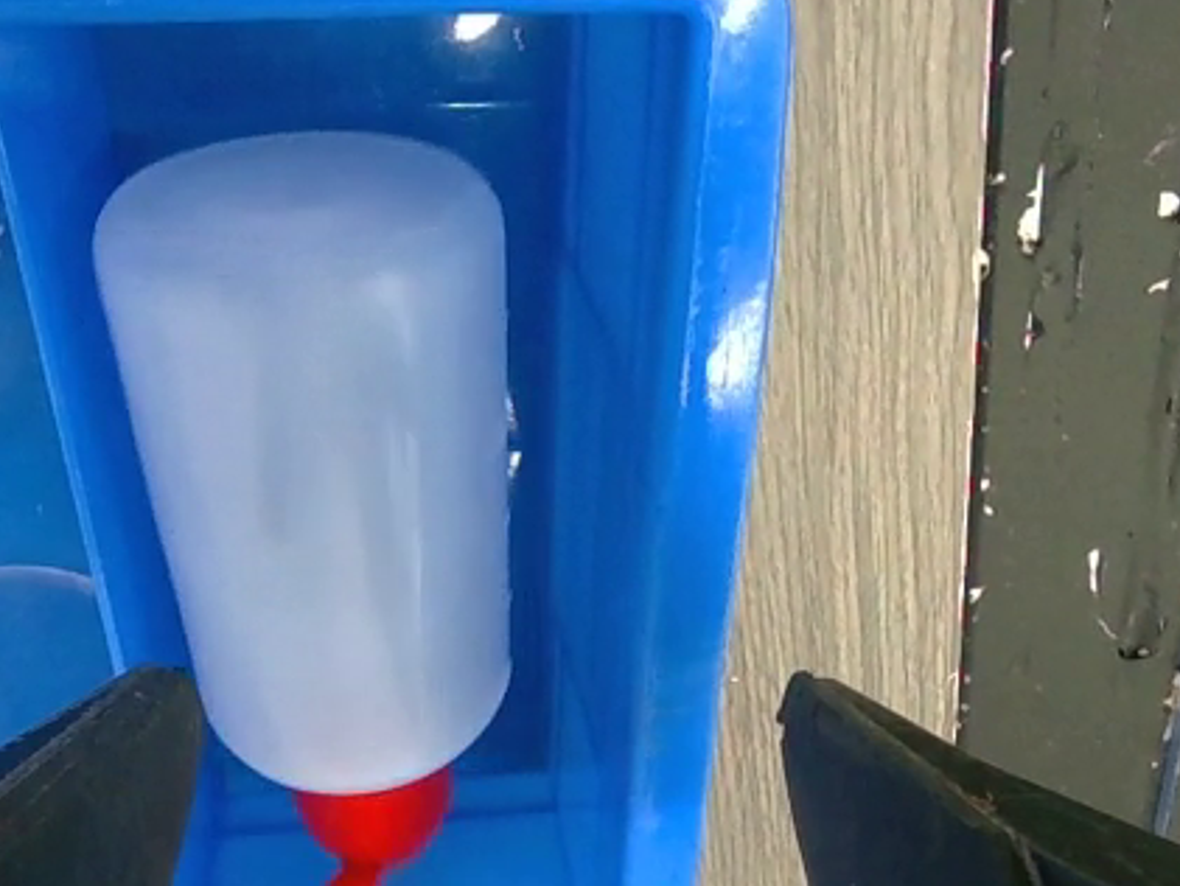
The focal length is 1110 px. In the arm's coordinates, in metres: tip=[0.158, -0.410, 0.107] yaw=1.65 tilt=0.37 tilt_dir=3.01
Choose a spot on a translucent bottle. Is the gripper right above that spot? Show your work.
Translucent bottle: pixel (301, 284)
Going straight down, the gripper lands at: (475, 580)
Gap right in the picture ~ -0.022 m
Gap up in the picture ~ 0.051 m
Picture right, in the arm's axes = (cos(yaw), sin(yaw)) = (cos(1.65), sin(1.65)) = (-0.079, 0.997)
Picture up, in the arm's axes = (-sin(yaw), cos(yaw)) = (-0.997, -0.079)
Move = gap right * picture right + gap up * picture up = -0.022 * (-0.079, 0.997) + 0.051 * (-0.997, -0.079) = (-0.049, -0.026) m
New position = tip + move = (0.158, -0.410) + (-0.049, -0.026) = (0.109, -0.436) m
Length of the move = sqrt((-0.049)**2 + (-0.026)**2) = 0.055 m
Lined up (within 0.02 m)? 0.055 >= 0.02, so no
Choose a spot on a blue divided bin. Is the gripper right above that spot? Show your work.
Blue divided bin: pixel (643, 164)
Going straight down, the gripper lands at: (475, 580)
Gap right in the picture ~ 0.022 m
Gap up in the picture ~ 0.063 m
Picture right, in the arm's axes = (cos(yaw), sin(yaw)) = (cos(1.65), sin(1.65)) = (-0.079, 0.997)
Picture up, in the arm's axes = (-sin(yaw), cos(yaw)) = (-0.997, -0.079)
Move = gap right * picture right + gap up * picture up = 0.022 * (-0.079, 0.997) + 0.063 * (-0.997, -0.079) = (-0.065, 0.017) m
New position = tip + move = (0.158, -0.410) + (-0.065, 0.017) = (0.093, -0.393) m
Length of the move = sqrt((-0.065)**2 + 0.017**2) = 0.067 m
Lined up (within 0.02 m)? 0.067 >= 0.02, so no
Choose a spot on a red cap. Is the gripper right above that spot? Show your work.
Red cap: pixel (376, 831)
Going straight down, the gripper lands at: (475, 580)
Gap right in the picture ~ -0.018 m
Gap up in the picture ~ -0.056 m
Picture right, in the arm's axes = (cos(yaw), sin(yaw)) = (cos(1.65), sin(1.65)) = (-0.079, 0.997)
Picture up, in the arm's axes = (-sin(yaw), cos(yaw)) = (-0.997, -0.079)
Move = gap right * picture right + gap up * picture up = -0.018 * (-0.079, 0.997) + (-0.056) * (-0.997, -0.079) = (0.057, -0.014) m
New position = tip + move = (0.158, -0.410) + (0.057, -0.014) = (0.215, -0.424) m
Length of the move = sqrt(0.057**2 + (-0.014)**2) = 0.059 m
Lined up (within 0.02 m)? 0.059 >= 0.02, so no
